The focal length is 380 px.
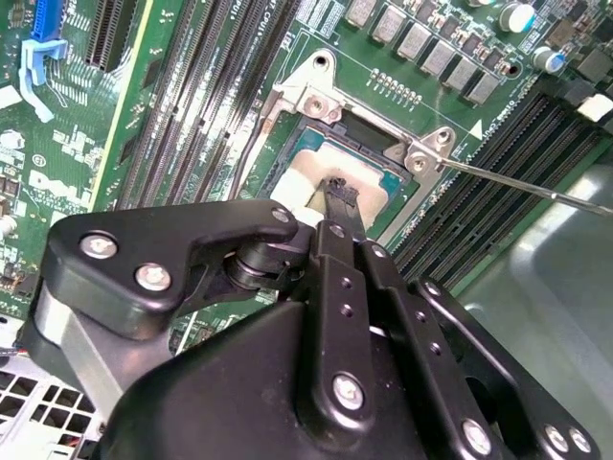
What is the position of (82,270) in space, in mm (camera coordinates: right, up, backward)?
(-38, -7, -64)

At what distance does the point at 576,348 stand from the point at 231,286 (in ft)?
0.42

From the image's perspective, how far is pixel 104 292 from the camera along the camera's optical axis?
0.06 meters

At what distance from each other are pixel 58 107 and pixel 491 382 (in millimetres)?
171

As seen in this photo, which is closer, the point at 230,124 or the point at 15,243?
the point at 230,124

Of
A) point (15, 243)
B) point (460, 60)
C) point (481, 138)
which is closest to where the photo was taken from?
point (460, 60)

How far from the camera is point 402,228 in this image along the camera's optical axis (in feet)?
0.56

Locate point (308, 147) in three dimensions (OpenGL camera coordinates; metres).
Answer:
(0.001, 0.031, -0.145)

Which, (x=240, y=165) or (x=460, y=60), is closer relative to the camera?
(x=460, y=60)

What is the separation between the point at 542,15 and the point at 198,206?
129mm

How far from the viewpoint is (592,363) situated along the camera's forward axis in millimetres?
130

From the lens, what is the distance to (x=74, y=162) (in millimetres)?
154

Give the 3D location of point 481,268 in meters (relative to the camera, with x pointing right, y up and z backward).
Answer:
(0.087, -0.020, -0.186)

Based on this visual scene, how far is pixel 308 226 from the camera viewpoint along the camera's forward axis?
0.419 ft

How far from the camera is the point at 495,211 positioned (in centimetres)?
16.7

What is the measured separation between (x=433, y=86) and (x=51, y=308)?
13.5cm

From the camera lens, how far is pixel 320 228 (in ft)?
0.40

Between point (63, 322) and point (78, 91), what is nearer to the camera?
point (63, 322)

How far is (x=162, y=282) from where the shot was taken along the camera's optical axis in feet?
0.23

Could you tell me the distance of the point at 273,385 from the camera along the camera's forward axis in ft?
0.21

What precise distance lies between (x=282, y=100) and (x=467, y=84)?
0.219ft

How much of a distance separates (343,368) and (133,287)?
0.128 ft

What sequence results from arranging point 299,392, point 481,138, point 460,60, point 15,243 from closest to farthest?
point 299,392 < point 460,60 < point 481,138 < point 15,243
